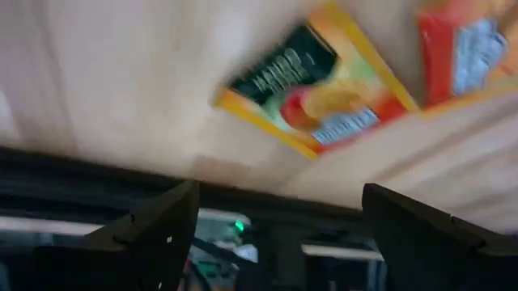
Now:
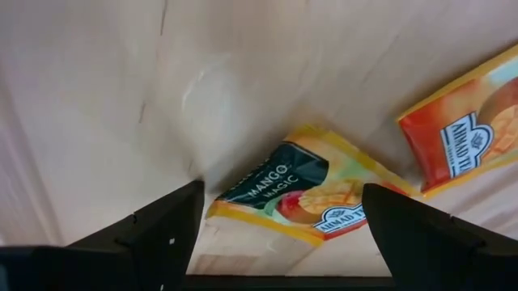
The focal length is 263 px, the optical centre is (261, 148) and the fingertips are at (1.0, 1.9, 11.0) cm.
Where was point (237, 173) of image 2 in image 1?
[248, 56]
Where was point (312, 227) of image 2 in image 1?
[310, 136]
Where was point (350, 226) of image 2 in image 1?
[347, 138]
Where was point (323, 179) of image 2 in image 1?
[330, 77]
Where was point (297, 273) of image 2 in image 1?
[288, 192]
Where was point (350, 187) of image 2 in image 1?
[353, 90]
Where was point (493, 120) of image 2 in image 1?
[509, 28]
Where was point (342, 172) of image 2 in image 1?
[350, 71]
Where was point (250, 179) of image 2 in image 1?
[259, 64]
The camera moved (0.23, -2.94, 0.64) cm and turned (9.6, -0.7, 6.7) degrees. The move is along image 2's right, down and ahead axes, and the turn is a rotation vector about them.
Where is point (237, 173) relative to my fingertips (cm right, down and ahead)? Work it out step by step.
In image 1: (248, 56)
Lens distortion: small
Corrected for the turn = (248, 56) rotated by (-9.6, 0.7, -6.7) degrees = (244, 105)
Disparity in y = 105 − 173 = -68 px
Pixels from centre = 105 − 148 = -43 px
Depth = (focal length × move down − pixels from centre × move ahead) / disparity = (263 × (-2.94) − (-43) × 0.64) / (-68) = (-773.22 − (-27.52)) / (-68) = -745.7 / (-68) = 11.0 cm
Right of the camera = (x − centre x) × depth / focal length = (237 − 261) × 11.0 / 263 = -1.0 cm
Down from the camera = (y − centre y) × depth / focal length = (173 − 148) × 11.0 / 263 = 1.0 cm
From the fingertips = (right, down, depth) − fingertips = (-1.0, 1.0, 11.0) − (1.0, 1.9, 11.0) = (-2.0, -0.9, 0.0) cm
Between the fingers? yes
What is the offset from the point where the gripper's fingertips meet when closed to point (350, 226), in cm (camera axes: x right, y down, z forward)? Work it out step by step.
In image 1: (347, 138)
Lens distortion: small
Corrected for the turn = (347, 138) rotated by (-9.6, 0.7, -6.7) degrees = (352, 172)
Disparity in y = 172 − 226 = -54 px
Pixels from centre = 172 − 148 = 24 px
Depth = (focal length × move down − pixels from centre × move ahead) / disparity = (263 × (-2.94) − 24 × 0.64) / (-54) = (-773.22 − 15.36) / (-54) = -788.58 / (-54) = 14.6 cm
Right of the camera = (x − centre x) × depth / focal length = (350 − 261) × 14.6 / 263 = 4.9 cm
Down from the camera = (y − centre y) × depth / focal length = (226 − 148) × 14.6 / 263 = 4.3 cm
From the fingertips = (right, down, depth) − fingertips = (4.9, 4.3, 14.6) − (1.0, 1.9, 11.0) = (3.9, 2.4, 3.6) cm
Between the fingers? no
